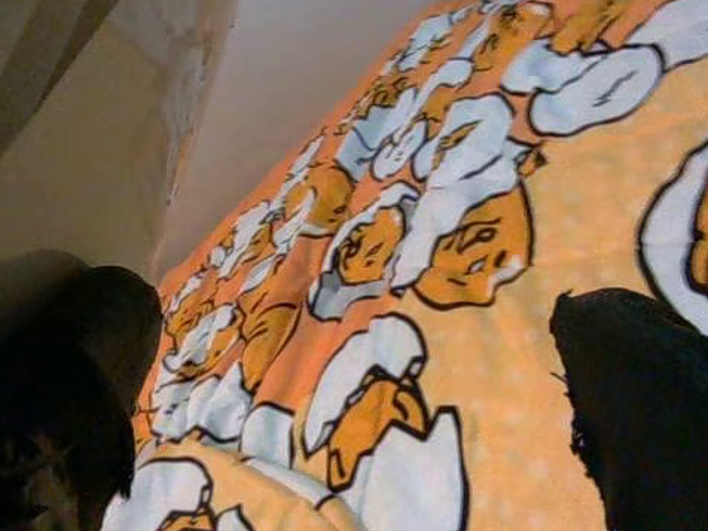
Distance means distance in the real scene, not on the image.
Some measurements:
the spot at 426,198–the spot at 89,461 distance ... 0.545 meters
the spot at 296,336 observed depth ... 0.628 meters
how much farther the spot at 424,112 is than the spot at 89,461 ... 0.709 meters
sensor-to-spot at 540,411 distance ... 0.334 meters
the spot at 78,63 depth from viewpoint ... 0.079 meters
